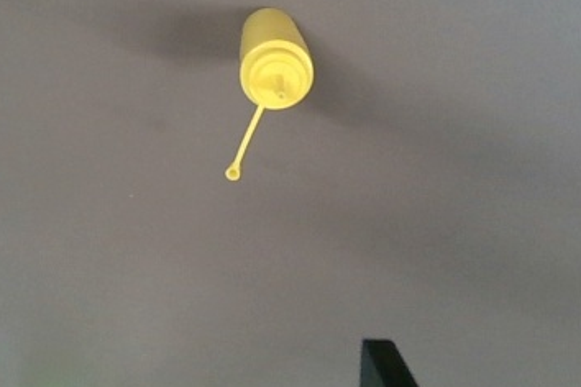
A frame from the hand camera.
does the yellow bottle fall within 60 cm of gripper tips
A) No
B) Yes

B

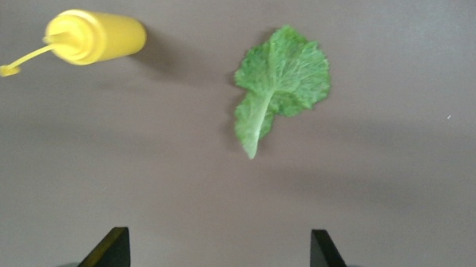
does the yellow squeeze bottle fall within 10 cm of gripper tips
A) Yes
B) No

B

